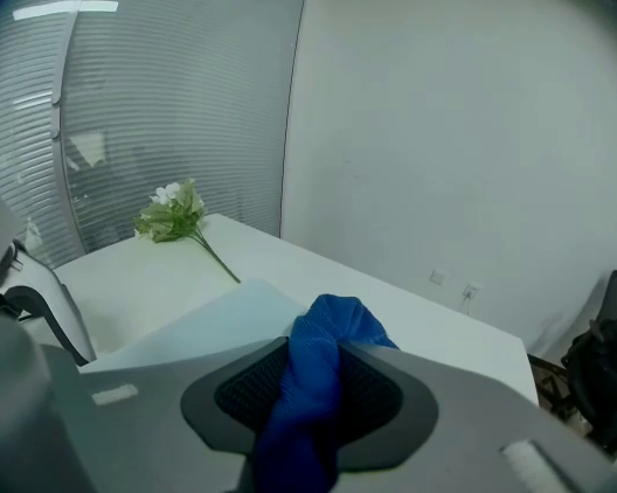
What distance is there between the point at (338,319) and the point at (356,280)?
A: 0.557 m
B: 0.320 m
C: 0.183 m
C: 0.183 m
What distance is there between the point at (353,277) and the point at (326,167)?
A: 1.730 m
B: 0.914 m
B: 0.914 m
What distance is there between the point at (355,199) and the point at (213,106)?
A: 0.890 m
B: 0.420 m
C: 1.884 m
A: 0.890 m
